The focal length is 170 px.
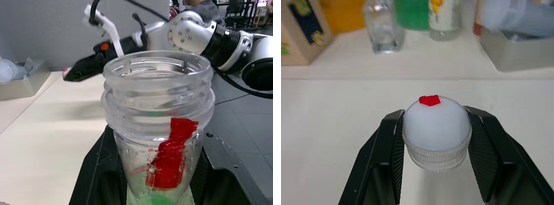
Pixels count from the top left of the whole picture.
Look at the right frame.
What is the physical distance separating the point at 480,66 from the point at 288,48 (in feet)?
1.139

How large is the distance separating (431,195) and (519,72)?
0.239 metres

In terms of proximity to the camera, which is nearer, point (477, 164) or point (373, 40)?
point (477, 164)

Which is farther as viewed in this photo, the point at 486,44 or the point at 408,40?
the point at 408,40

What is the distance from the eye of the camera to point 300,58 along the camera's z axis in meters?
0.318

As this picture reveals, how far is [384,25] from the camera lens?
299 millimetres

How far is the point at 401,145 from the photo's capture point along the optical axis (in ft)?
0.255

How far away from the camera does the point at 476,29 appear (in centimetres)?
34.3

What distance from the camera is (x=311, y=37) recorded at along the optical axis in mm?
337

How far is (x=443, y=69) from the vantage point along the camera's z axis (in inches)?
11.63

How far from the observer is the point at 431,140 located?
7.6 cm

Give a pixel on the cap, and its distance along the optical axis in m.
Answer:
(436, 130), 0.078 m

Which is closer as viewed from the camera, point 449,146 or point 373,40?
point 449,146

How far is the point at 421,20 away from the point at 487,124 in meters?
0.348

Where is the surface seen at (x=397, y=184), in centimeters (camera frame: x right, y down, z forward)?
(-0.8, 3.3, 6.6)

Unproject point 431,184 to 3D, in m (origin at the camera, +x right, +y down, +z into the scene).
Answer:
(0.014, 0.078, 0.157)

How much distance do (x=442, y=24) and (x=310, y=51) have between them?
0.268m

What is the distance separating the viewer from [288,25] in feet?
0.929
